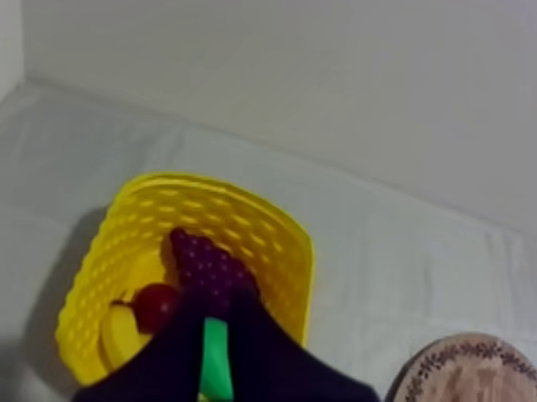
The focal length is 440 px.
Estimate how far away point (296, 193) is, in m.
0.597
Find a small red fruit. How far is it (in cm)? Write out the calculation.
Location: (154, 306)
Edge pixels: (134, 317), (166, 284)
Size in pixels = sqrt((166 - 134)**2 + (317 - 284)**2) = 46 px
Actual size ~ 4.7 cm
Depth = focal length * actual size / size in pixels = 440 * 4.7 / 46 = 45.0 cm
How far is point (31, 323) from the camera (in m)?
0.414
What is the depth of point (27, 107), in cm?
61.6
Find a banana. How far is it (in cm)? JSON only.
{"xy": [118, 337], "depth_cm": 39.1}
